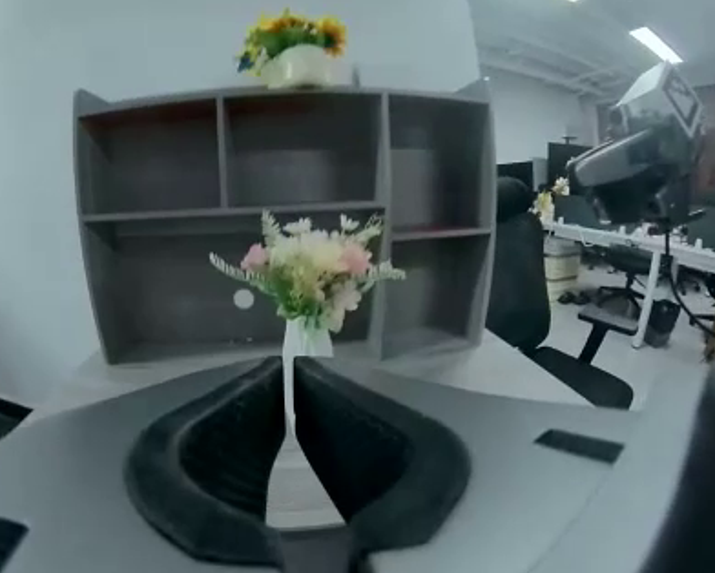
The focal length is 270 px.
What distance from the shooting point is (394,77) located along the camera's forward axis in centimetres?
54.1

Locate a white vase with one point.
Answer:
(307, 338)

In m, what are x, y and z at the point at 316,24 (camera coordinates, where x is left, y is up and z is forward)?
(0.054, 0.498, 0.378)

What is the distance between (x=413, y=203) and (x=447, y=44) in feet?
1.435

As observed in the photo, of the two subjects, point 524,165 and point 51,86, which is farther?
point 524,165

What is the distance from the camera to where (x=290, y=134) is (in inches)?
20.34

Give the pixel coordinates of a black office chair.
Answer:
(535,305)

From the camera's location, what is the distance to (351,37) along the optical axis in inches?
18.96

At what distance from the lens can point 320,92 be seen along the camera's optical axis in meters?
0.399

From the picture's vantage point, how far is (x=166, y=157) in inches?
17.65

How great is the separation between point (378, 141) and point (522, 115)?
424.5cm

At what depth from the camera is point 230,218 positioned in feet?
1.776

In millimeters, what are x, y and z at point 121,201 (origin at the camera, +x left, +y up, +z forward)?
(516, 167, 446)

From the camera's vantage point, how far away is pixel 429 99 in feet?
1.555

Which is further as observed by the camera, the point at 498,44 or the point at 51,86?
the point at 498,44

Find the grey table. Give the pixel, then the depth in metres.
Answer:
[476, 375], 0.585 metres

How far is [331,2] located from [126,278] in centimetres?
83.8

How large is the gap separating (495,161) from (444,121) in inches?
6.14

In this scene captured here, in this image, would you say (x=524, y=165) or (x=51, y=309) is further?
(x=524, y=165)

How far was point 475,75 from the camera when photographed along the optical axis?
594mm
